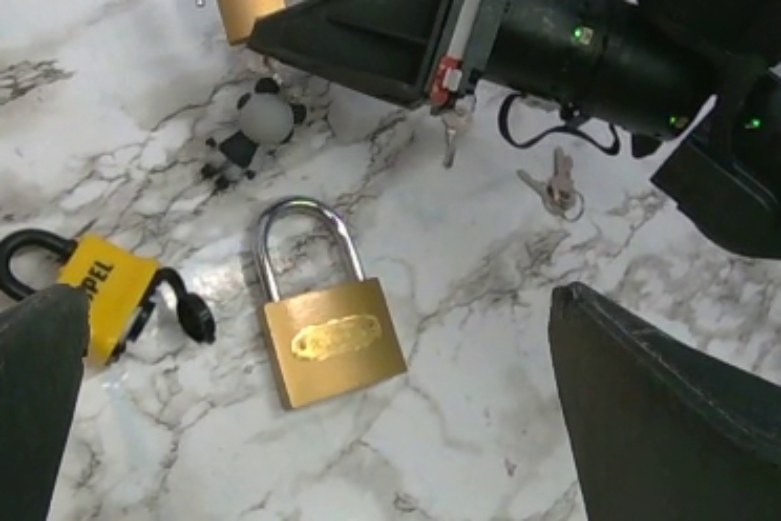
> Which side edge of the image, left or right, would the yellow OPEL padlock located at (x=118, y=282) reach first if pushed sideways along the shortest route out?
left
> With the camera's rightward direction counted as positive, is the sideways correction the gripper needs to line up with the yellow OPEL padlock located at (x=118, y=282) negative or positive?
negative
